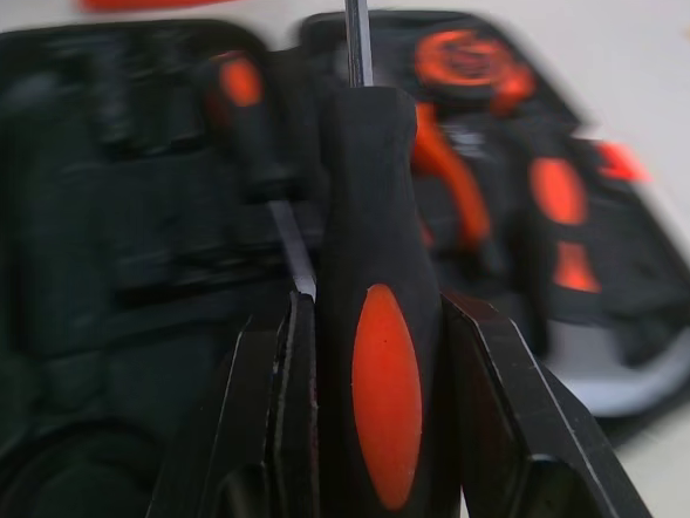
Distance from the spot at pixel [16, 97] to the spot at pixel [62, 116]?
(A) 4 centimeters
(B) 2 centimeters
B

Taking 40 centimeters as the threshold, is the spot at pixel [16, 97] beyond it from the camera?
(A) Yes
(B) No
B

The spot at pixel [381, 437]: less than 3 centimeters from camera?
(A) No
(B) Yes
A

